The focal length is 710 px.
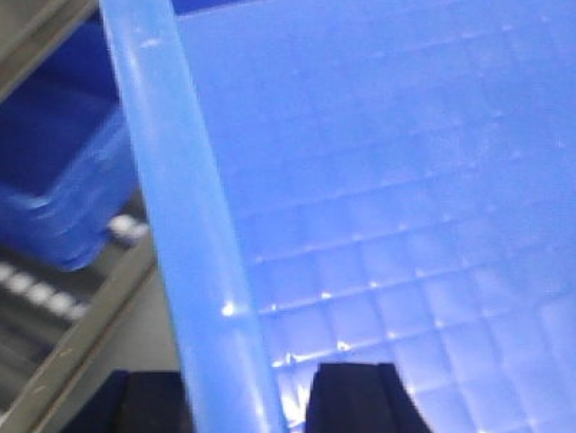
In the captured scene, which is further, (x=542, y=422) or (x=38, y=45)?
(x=38, y=45)

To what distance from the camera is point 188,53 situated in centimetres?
33.6

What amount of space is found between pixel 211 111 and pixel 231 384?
0.226 m

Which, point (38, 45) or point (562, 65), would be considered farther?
point (38, 45)

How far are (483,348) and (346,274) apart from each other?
60 mm

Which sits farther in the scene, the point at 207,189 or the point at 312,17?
the point at 312,17

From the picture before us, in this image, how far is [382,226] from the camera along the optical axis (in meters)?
0.305

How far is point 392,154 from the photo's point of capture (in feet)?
1.053

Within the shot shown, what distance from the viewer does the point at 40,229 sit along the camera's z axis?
32.68 inches

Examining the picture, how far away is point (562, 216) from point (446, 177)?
0.051m

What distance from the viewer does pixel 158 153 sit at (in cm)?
13.9

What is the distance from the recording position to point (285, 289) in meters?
0.290

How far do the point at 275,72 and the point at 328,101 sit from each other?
0.029m

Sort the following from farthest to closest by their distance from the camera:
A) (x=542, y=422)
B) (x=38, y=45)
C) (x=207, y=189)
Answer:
(x=38, y=45) > (x=542, y=422) > (x=207, y=189)

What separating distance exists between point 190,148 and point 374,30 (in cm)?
23.5

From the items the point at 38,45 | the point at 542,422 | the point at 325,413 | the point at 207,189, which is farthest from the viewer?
the point at 38,45

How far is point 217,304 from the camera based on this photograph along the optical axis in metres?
0.122

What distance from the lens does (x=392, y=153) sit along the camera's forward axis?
1.053 ft

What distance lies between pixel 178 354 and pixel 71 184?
2.430 feet

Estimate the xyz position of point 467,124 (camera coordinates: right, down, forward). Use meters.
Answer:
(0.081, -0.042, 0.330)

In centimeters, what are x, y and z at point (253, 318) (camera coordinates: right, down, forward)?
(-0.6, 1.8, 12.4)

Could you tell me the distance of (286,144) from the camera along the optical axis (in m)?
0.321

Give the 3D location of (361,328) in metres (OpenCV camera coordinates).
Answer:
(0.029, 0.044, 0.284)
